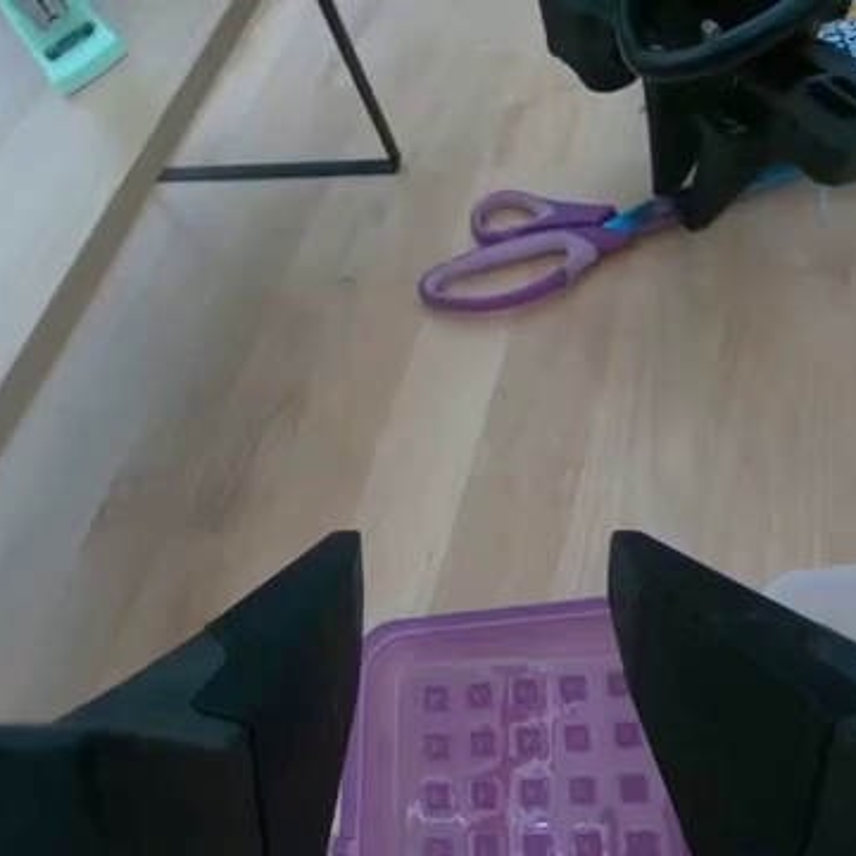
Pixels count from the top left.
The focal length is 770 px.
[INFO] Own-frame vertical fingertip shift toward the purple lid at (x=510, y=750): down
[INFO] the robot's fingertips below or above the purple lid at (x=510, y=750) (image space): above
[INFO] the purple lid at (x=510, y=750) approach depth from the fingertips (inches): 4.6
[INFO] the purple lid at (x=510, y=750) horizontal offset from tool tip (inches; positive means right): 0.8
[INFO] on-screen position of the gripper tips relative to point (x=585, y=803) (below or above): above
